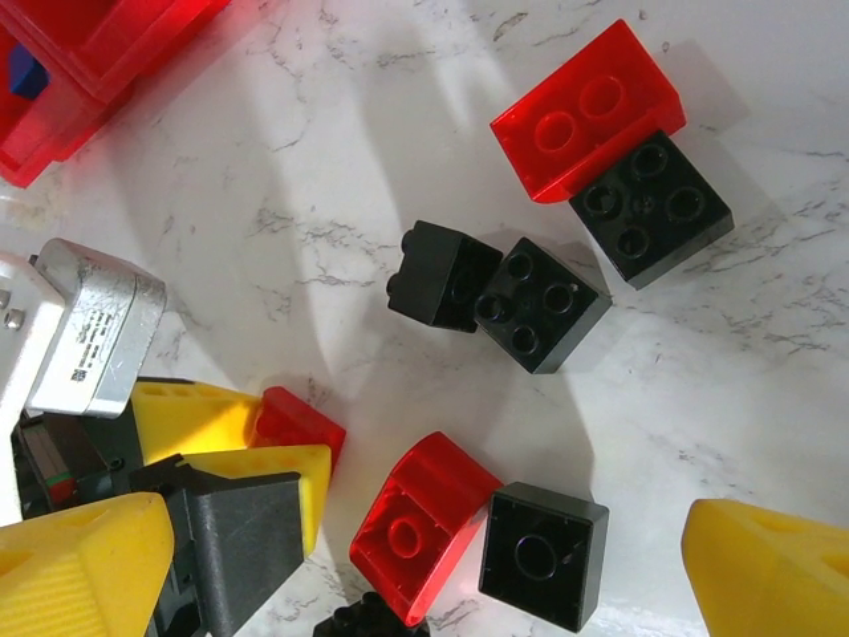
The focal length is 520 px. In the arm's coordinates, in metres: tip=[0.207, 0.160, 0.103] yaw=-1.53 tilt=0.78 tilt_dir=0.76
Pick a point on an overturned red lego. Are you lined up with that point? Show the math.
Overturned red lego: at (425, 524)
Where the gripper would land if lowered straight down: (584, 465)
Gap right in the picture ~ -0.049 m
Gap up in the picture ~ -0.021 m
Picture right, in the arm's axes = (cos(yaw), sin(yaw)) = (cos(-1.53), sin(-1.53)) = (0.041, -0.999)
Picture up, in the arm's axes = (-sin(yaw), cos(yaw)) = (0.999, 0.041)
Move = gap right * picture right + gap up * picture up = -0.049 * (0.041, -0.999) + (-0.021) * (0.999, 0.041) = (-0.023, 0.048) m
Goal = tip + move = (0.207, 0.160) + (-0.023, 0.048) = (0.184, 0.208) m
Length of the move = sqrt((-0.023)**2 + 0.048**2) = 0.053 m
Lined up (within 0.02 m)? 0.053 >= 0.02, so no
